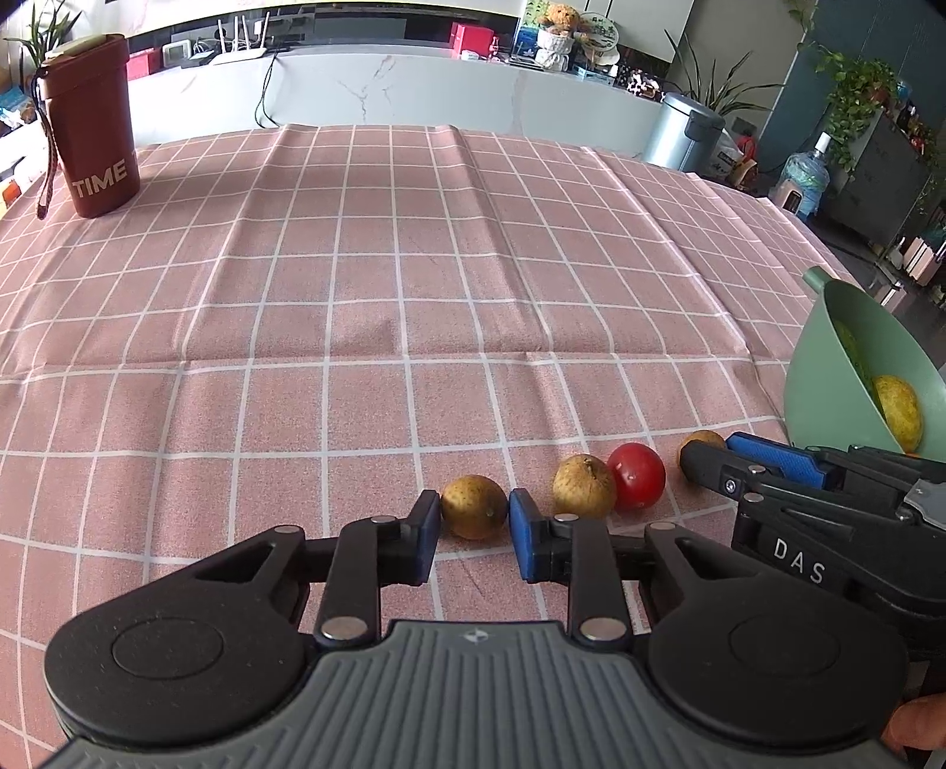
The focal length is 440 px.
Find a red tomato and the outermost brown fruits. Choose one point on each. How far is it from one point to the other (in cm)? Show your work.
Red tomato: at (637, 477), depth: about 17.2 cm
Outermost brown fruits: at (473, 508), depth: about 15.1 cm
Offset across the image: about 6.8 cm
Depth offset = 17.2 - 15.1 = 2.1 cm
Straight-line distance = sqrt(offset across the image^2 + depth offset^2) = sqrt(6.8^2 + 2.1^2) = 7.1 cm
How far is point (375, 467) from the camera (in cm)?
17.7
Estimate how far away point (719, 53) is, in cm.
139.7
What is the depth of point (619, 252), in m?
0.321
